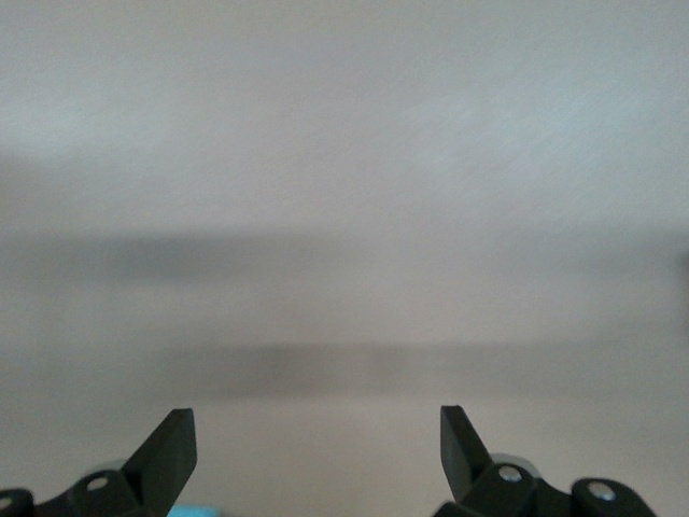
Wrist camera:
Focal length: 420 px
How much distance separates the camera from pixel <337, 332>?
0.264 m from the camera.
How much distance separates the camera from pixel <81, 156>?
0.251 m from the camera.
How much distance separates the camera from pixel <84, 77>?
0.243 m from the camera.
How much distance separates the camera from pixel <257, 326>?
0.264 m from the camera.
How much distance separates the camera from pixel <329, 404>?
0.272 m from the camera.
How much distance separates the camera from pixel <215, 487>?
0.284 m from the camera.
